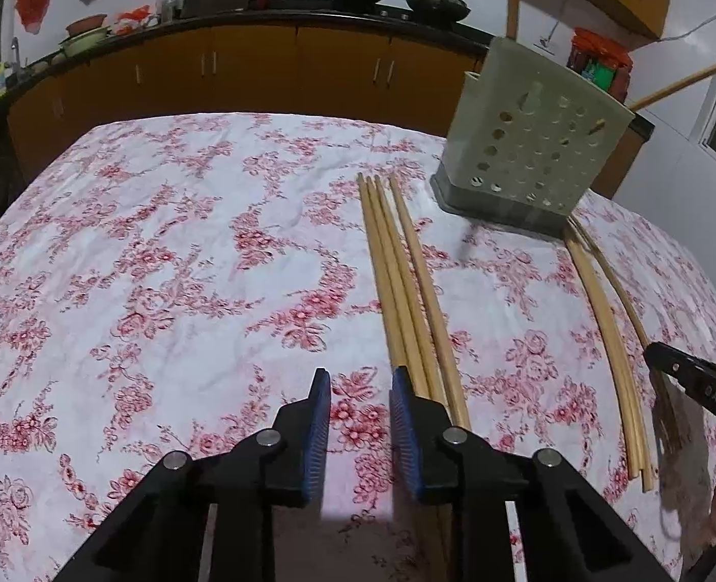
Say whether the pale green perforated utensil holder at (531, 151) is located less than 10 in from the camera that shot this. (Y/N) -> Y
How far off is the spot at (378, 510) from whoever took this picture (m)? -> I'd say 0.099 m.
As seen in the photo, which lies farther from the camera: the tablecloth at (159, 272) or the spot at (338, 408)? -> It would be the tablecloth at (159, 272).
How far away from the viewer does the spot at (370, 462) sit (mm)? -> I'd estimate 112 mm.
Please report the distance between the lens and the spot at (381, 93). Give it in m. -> 1.150 m, roughly.
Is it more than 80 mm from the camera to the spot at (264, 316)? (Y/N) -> Y
